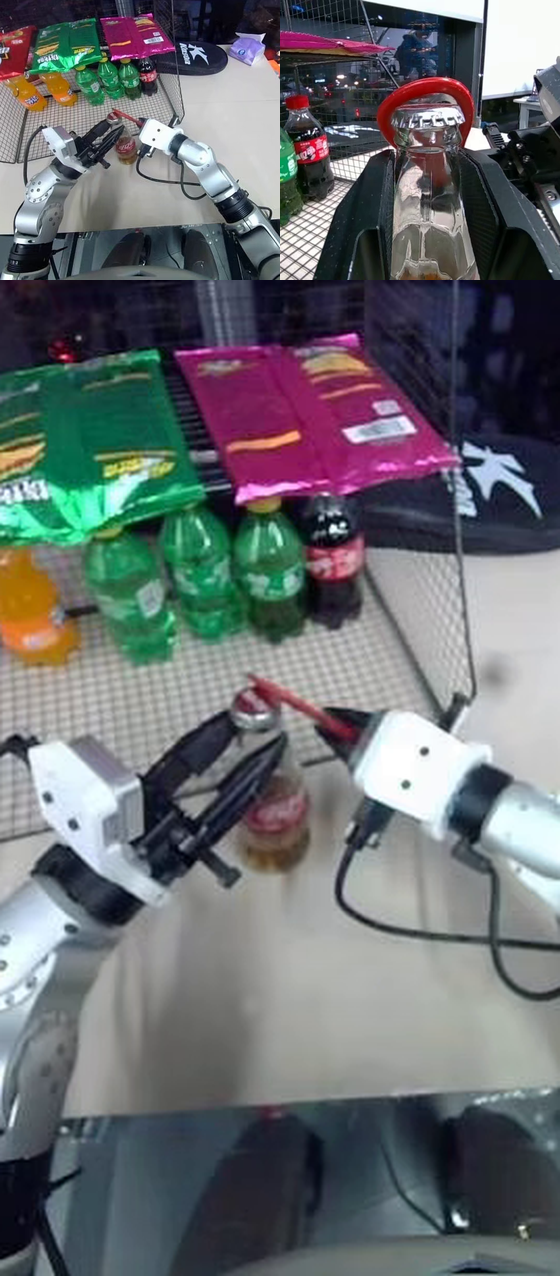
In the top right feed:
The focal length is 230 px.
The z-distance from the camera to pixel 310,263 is 0.234 m.
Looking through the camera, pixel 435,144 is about 0.085 m away.
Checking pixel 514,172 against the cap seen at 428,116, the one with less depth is the cap seen at 428,116.
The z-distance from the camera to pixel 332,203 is 0.349 m.
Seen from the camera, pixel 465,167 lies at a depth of 0.087 m.
